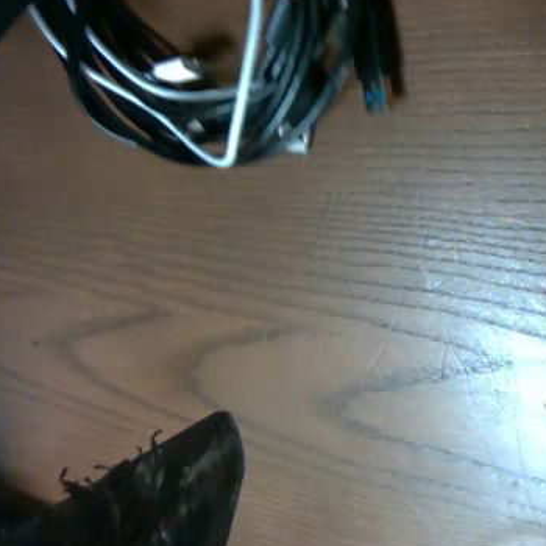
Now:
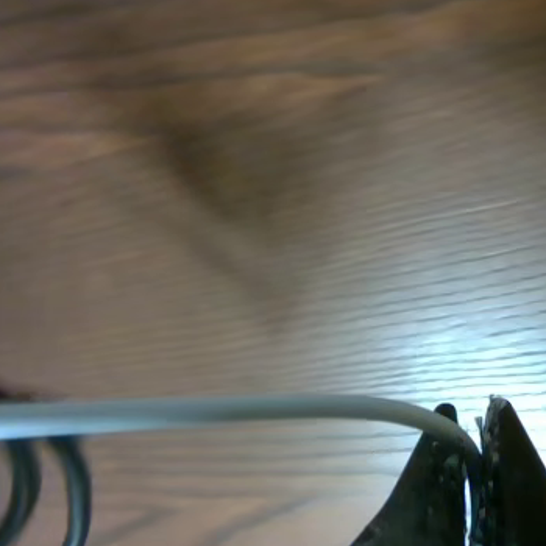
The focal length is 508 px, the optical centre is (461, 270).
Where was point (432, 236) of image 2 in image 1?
[465, 75]
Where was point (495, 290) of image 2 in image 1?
[520, 152]
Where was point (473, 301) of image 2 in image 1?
[494, 159]
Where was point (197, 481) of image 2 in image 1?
[192, 289]
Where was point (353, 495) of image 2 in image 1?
[336, 335]
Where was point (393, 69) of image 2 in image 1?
out of view
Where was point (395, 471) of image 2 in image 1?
[380, 321]
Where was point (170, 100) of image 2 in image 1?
out of view
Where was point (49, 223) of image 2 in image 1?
out of view
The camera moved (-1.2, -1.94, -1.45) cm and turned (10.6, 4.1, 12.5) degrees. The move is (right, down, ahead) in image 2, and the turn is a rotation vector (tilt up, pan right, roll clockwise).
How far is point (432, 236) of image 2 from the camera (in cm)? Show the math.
Match in image 1: (465, 75)
Lens distortion: small
Without the rotation = (465, 75) rotated by (-10.6, -4.1, -12.5) degrees = (399, 183)
Shift in y = 183 - 236 = -53 px
Pixels from centre = 183 - 270 = -87 px
Depth = (focal length · move down - pixels from centre · move ahead) / shift = (508 · (-1.94) - (-87) · (-1.45)) / (-53) = (-985.52 - 126.15) / (-53) = -1111.67 / (-53) = 21.0 cm
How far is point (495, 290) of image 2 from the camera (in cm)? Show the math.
Match in image 1: (520, 152)
Lens distortion: small
Without the rotation = (520, 152) rotated by (-10.6, -4.1, -12.5) degrees = (466, 242)
Shift in y = 242 - 290 = -48 px
Pixels from centre = 242 - 270 = -28 px
Depth = (focal length · move down - pixels from centre · move ahead) / shift = (508 · (-1.94) - (-28) · (-1.45)) / (-48) = (-985.52 - 40.6) / (-48) = -1026.12 / (-48) = 21.4 cm
